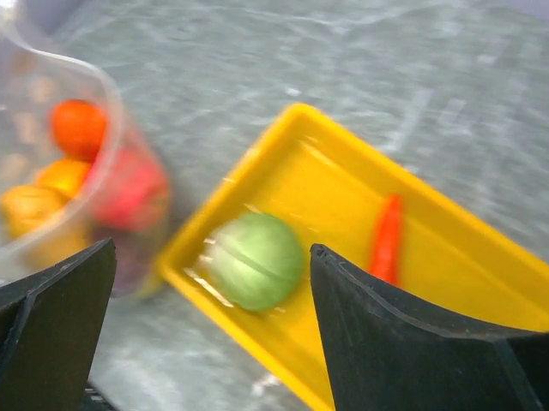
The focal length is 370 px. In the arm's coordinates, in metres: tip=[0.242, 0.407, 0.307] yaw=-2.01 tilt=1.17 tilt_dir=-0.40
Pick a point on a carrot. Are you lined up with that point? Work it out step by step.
Carrot: pixel (385, 253)
Spot straight below the gripper: (244, 289)
Error right in the picture ≈ 0.147 m
Error up in the picture ≈ 0.040 m
Picture right, in the arm's axes = (cos(yaw), sin(yaw)) = (cos(-2.01), sin(-2.01)) = (-0.425, -0.905)
Picture up, in the arm's axes = (-sin(yaw), cos(yaw)) = (0.905, -0.425)
Move = error right · picture right + error up · picture up = 0.147 · (-0.425, -0.905) + 0.040 · (0.905, -0.425) = (-0.026, -0.150) m
New position = tip + move = (0.242, 0.407) + (-0.026, -0.150) = (0.216, 0.257) m
Length of the move = √((-0.026)² + (-0.150)²) = 0.152 m
Lined up (within 0.02 m)? 0.152 ≥ 0.02, so no
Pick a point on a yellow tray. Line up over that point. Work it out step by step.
Yellow tray: pixel (310, 175)
Spot straight below the gripper: (244, 289)
Error right in the picture ≈ 0.077 m
Error up in the picture ≈ 0.141 m
Picture right, in the arm's axes = (cos(yaw), sin(yaw)) = (cos(-2.01), sin(-2.01)) = (-0.425, -0.905)
Picture up, in the arm's axes = (-sin(yaw), cos(yaw)) = (0.905, -0.425)
Move = error right · picture right + error up · picture up = 0.077 · (-0.425, -0.905) + 0.141 · (0.905, -0.425) = (0.095, -0.130) m
New position = tip + move = (0.242, 0.407) + (0.095, -0.130) = (0.337, 0.277) m
Length of the move = √(0.095² + (-0.130)²) = 0.161 m
Lined up before moving (within 0.02 m)? 0.161 ≥ 0.02, so no
